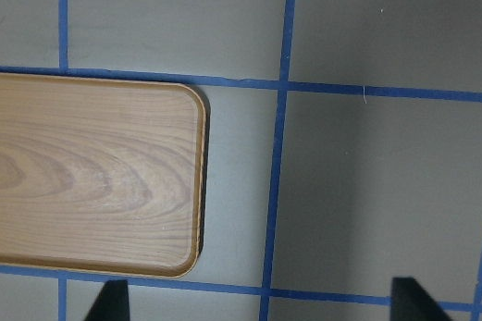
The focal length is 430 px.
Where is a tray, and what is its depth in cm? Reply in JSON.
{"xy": [74, 174], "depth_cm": 49.2}
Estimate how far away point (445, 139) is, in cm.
46.6
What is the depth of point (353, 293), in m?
0.50
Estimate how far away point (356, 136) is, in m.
0.47
